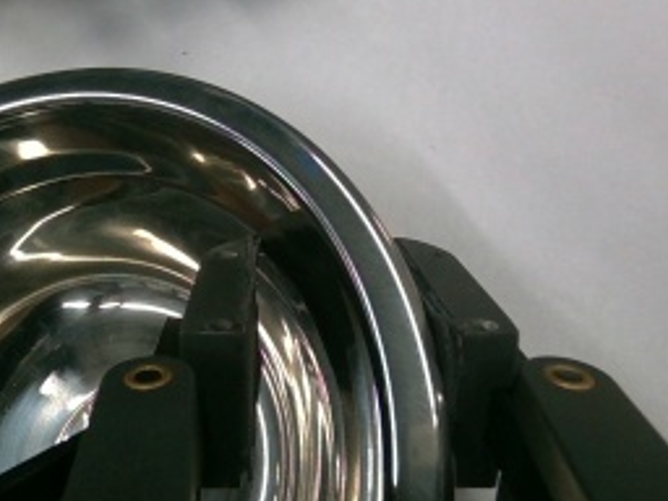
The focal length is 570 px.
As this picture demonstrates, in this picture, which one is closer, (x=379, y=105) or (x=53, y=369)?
(x=53, y=369)

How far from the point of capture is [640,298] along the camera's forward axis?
0.119m

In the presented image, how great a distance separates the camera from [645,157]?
0.432 feet

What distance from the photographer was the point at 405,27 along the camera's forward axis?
0.157m

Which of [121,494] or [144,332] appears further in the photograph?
[144,332]

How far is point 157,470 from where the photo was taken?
5.3cm

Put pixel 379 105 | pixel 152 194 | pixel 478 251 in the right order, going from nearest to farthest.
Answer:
pixel 152 194 → pixel 478 251 → pixel 379 105

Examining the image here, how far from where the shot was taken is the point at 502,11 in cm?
15.4

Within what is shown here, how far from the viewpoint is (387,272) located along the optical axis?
0.076m

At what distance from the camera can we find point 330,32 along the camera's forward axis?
0.161 metres

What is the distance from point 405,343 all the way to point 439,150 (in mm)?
78

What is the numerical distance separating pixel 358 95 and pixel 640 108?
0.066 metres

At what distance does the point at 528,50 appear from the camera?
5.82 inches

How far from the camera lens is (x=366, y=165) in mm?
141

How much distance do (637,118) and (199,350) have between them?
0.381 feet

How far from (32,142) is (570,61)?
0.124 metres

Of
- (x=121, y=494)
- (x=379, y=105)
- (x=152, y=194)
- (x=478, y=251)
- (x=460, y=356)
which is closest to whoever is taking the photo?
(x=121, y=494)

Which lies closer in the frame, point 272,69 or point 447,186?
point 447,186

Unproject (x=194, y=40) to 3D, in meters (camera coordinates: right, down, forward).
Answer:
(-0.043, -0.064, 0.169)

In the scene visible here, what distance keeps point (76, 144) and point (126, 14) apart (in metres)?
0.100

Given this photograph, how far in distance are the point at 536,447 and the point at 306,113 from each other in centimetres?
10.8

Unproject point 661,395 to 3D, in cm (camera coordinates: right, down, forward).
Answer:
(6.1, 2.7, 11.2)

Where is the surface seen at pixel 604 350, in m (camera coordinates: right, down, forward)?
(0.052, 0.020, 0.116)
